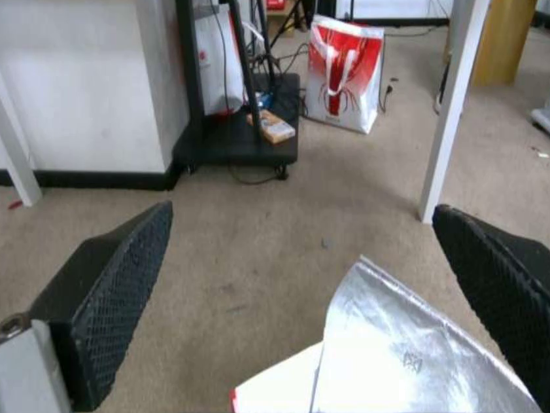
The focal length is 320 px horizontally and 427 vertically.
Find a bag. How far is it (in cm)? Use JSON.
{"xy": [344, 50], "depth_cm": 118.5}
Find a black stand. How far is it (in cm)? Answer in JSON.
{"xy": [211, 139], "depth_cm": 109.4}
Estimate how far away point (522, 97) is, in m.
1.51
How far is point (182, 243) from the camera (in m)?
0.85
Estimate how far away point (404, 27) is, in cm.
258.4
